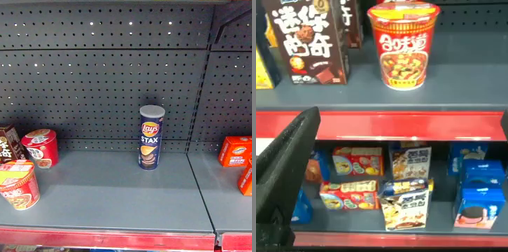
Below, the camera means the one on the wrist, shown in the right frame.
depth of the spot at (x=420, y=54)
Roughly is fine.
31 centimeters.

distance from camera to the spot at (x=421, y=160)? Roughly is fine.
60 centimeters.

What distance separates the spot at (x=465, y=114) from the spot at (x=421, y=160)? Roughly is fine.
31 centimeters.

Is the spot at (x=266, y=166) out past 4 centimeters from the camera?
Yes.

